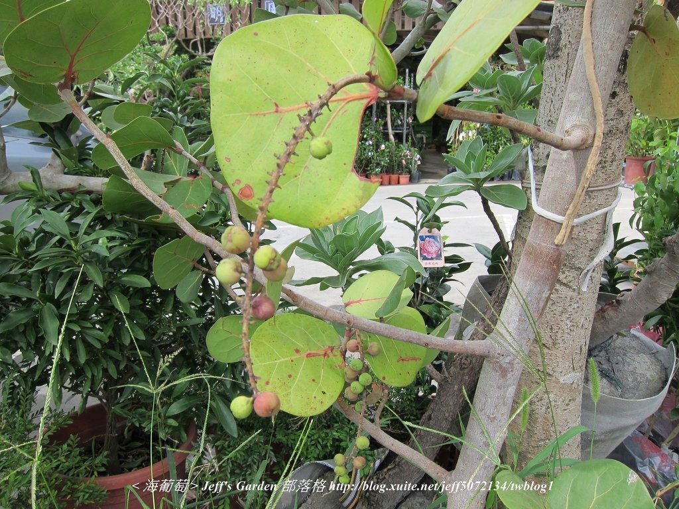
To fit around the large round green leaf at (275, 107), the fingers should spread 16 cm.
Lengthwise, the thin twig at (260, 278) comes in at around 47 cm.
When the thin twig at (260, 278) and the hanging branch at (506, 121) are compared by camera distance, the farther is the thin twig.
